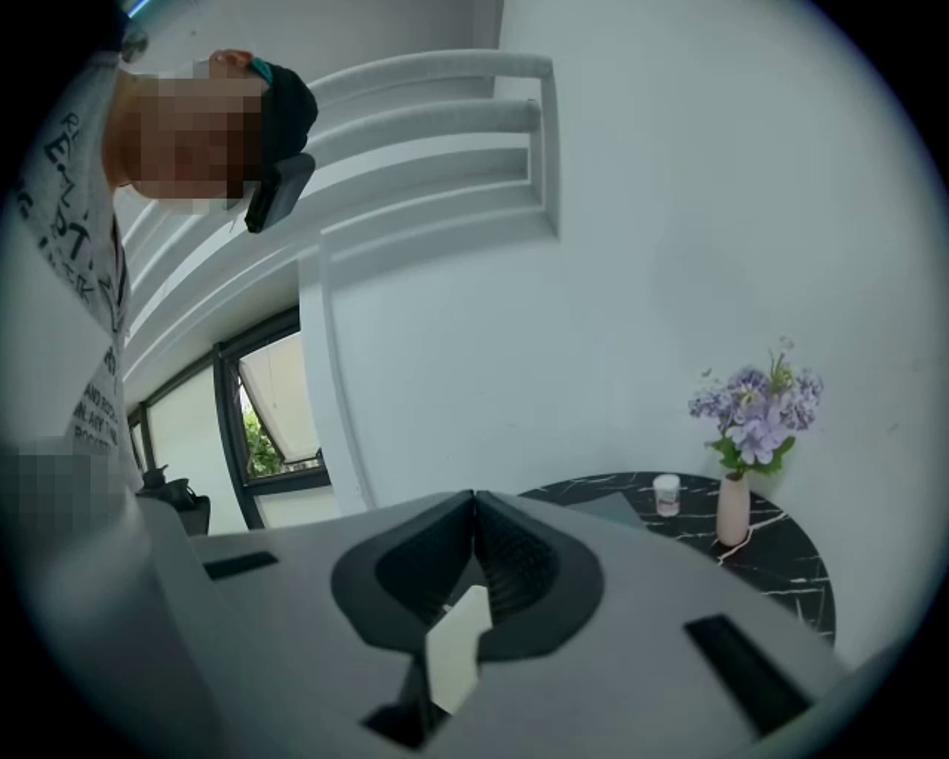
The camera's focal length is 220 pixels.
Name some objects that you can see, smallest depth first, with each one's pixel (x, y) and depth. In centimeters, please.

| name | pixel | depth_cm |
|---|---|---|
| white cup | [666, 486] | 35.1 |
| gray flat mat | [616, 507] | 44.2 |

